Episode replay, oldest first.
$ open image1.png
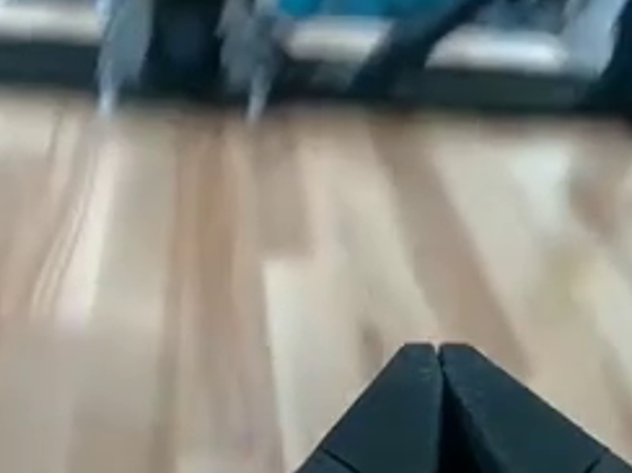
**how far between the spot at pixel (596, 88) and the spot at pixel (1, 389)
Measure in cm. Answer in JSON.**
{"estimate_cm": 52.9}

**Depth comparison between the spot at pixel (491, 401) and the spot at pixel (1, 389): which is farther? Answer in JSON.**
{"estimate": "spot at pixel (1, 389)"}

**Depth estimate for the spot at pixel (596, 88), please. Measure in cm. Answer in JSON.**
{"estimate_cm": 69.6}

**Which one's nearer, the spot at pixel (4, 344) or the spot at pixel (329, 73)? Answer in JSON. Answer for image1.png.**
{"estimate": "spot at pixel (4, 344)"}

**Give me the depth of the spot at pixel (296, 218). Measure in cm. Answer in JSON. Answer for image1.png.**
{"estimate_cm": 52.4}

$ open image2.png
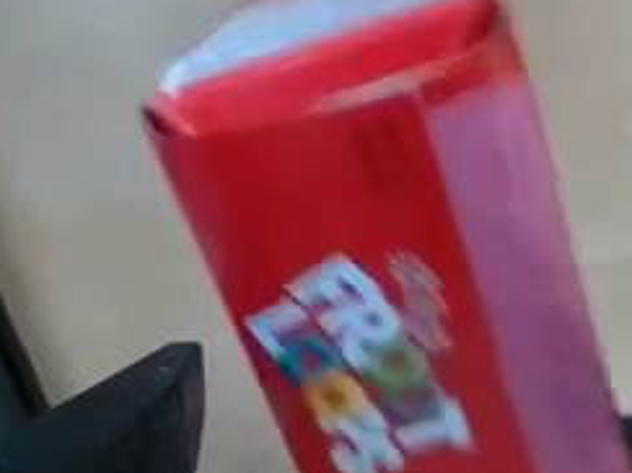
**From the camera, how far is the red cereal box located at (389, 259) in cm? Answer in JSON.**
{"estimate_cm": 9.8}

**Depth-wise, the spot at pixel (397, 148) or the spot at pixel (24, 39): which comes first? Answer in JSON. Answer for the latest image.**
{"estimate": "spot at pixel (397, 148)"}

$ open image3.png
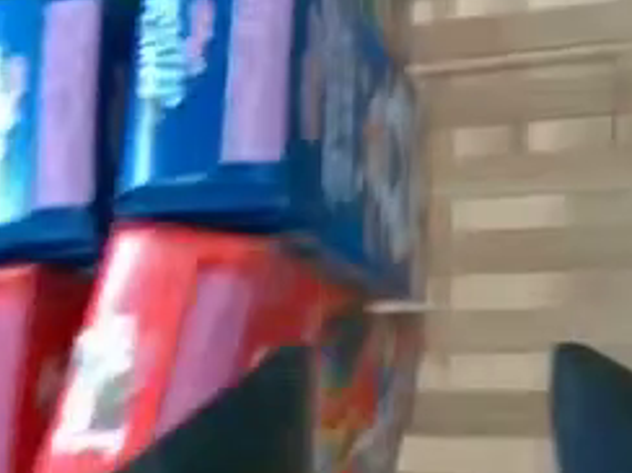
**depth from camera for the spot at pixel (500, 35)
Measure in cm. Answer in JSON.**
{"estimate_cm": 29.3}

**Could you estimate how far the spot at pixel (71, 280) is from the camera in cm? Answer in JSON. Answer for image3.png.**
{"estimate_cm": 20.0}

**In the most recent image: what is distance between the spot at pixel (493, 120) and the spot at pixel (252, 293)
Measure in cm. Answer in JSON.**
{"estimate_cm": 14.5}

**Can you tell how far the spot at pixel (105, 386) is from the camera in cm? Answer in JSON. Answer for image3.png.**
{"estimate_cm": 16.9}

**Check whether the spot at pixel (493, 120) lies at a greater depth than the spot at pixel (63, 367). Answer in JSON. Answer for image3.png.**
{"estimate": true}

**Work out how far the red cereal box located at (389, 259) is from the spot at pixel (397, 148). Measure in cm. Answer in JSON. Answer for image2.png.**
{"estimate_cm": 1.4}

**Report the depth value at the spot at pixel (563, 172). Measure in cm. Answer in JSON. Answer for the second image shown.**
{"estimate_cm": 22.3}

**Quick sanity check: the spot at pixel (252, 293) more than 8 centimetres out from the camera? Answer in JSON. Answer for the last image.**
{"estimate": true}

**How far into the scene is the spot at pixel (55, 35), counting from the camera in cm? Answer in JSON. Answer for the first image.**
{"estimate_cm": 68.8}

